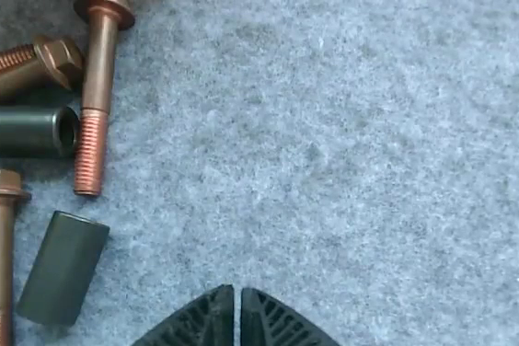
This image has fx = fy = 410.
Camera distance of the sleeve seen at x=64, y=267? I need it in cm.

13.8 centimetres

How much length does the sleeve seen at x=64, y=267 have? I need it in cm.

3.6 centimetres

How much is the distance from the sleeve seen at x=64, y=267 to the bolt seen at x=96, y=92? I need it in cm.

6.1 centimetres

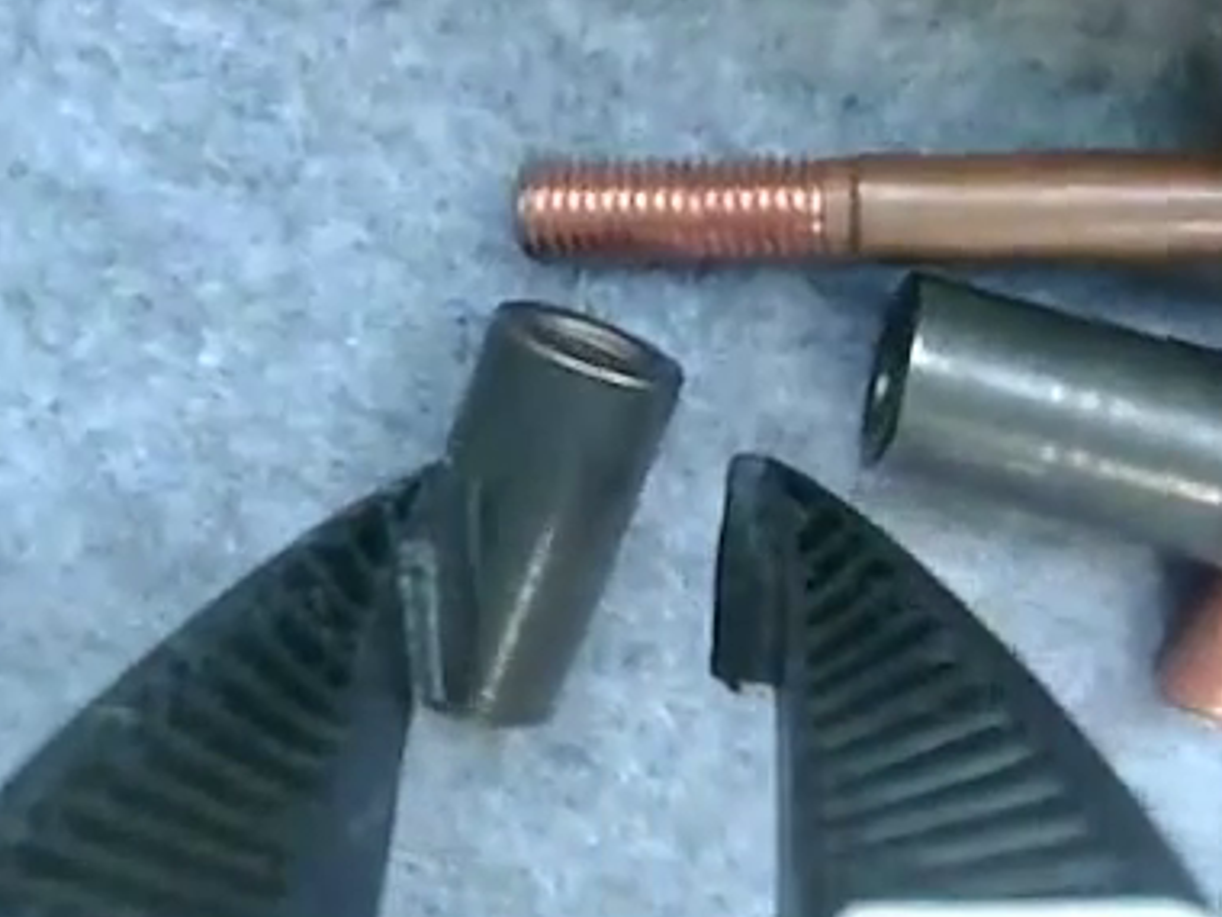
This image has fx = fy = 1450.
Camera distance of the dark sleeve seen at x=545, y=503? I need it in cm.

11.7 centimetres

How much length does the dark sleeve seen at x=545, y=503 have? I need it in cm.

3.4 centimetres

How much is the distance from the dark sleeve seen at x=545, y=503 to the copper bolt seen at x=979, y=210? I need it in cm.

4.4 centimetres

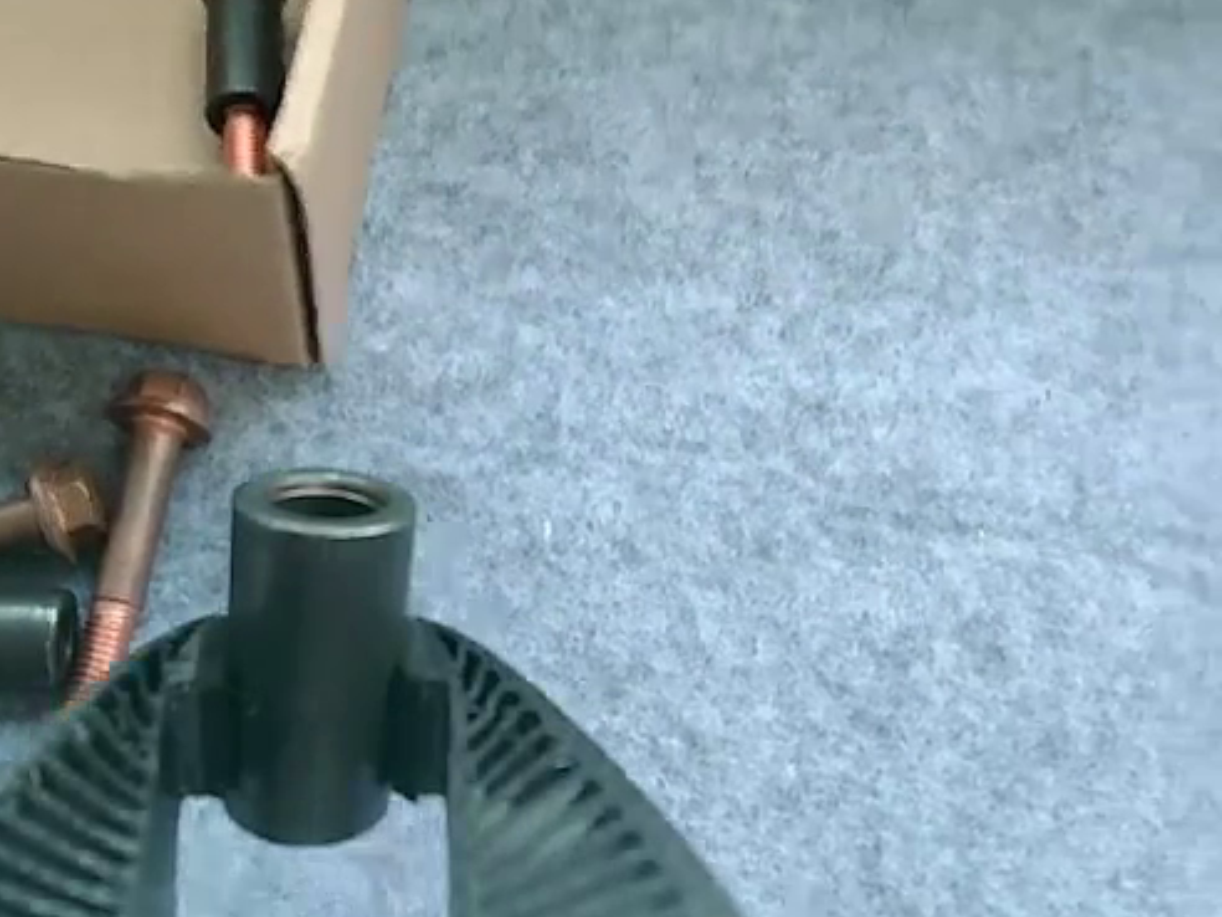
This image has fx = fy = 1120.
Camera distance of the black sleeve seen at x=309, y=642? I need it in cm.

11.2 centimetres

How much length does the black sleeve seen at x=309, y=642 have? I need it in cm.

4.0 centimetres

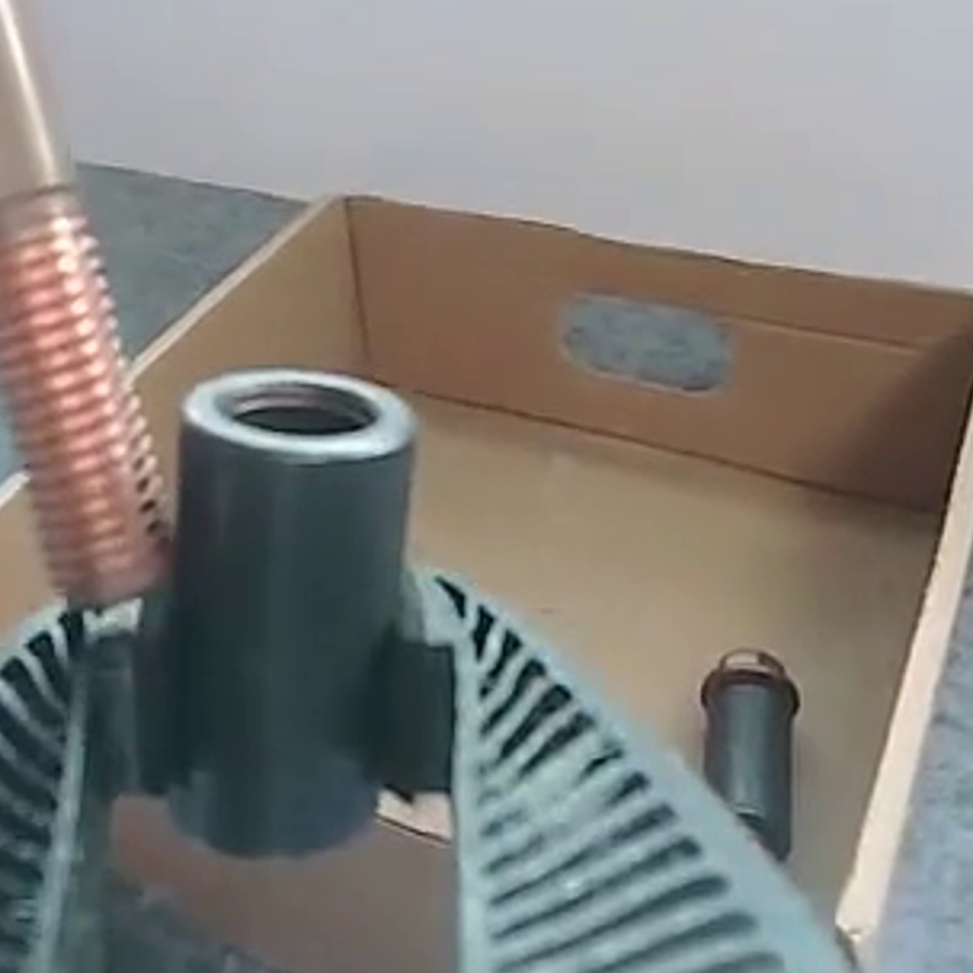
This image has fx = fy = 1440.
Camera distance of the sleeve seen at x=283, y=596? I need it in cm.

11.1 centimetres

